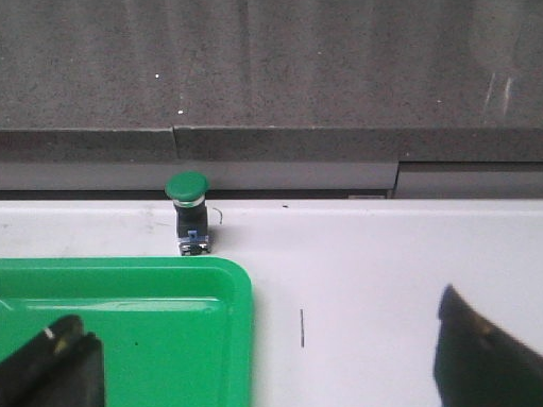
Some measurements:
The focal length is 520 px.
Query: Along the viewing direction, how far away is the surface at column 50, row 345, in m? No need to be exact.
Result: 0.10 m
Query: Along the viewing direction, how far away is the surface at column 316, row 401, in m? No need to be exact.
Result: 0.39 m
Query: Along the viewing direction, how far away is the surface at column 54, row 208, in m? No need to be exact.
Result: 0.56 m
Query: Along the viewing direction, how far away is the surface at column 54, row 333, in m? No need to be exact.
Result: 0.10 m
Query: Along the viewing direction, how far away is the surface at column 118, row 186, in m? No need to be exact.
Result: 0.57 m
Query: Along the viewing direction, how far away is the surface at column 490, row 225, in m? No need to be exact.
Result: 0.53 m
